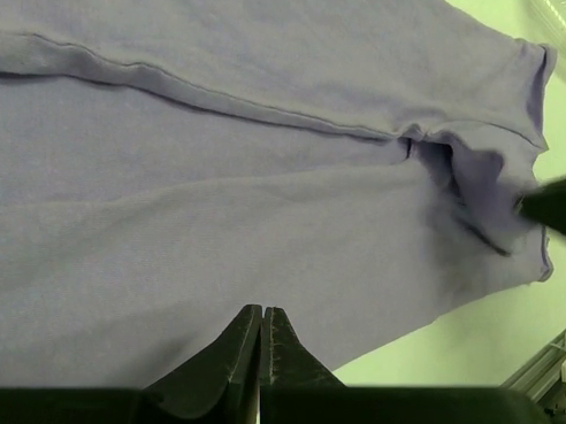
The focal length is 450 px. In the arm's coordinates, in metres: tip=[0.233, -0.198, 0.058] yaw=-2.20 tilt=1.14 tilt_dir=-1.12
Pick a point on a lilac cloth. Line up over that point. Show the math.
Lilac cloth: pixel (153, 159)
Where the gripper would land: (185, 311)
Error right in the picture ≈ -0.016 m
Error up in the picture ≈ 0.059 m
Picture right, in the arm's axes = (cos(yaw), sin(yaw)) = (cos(-2.20), sin(-2.20)) = (-0.589, -0.808)
Picture up, in the arm's axes = (-sin(yaw), cos(yaw)) = (0.808, -0.589)
Move = error right × picture right + error up × picture up = -0.016 × (-0.589, -0.808) + 0.059 × (0.808, -0.589) = (0.057, -0.022) m
Target = tip + move = (0.233, -0.198) + (0.057, -0.022) = (0.290, -0.220) m
Length of the move = √(0.057² + (-0.022)²) = 0.061 m
Already lined up (within 0.02 m)? 0.061 ≥ 0.02, so no
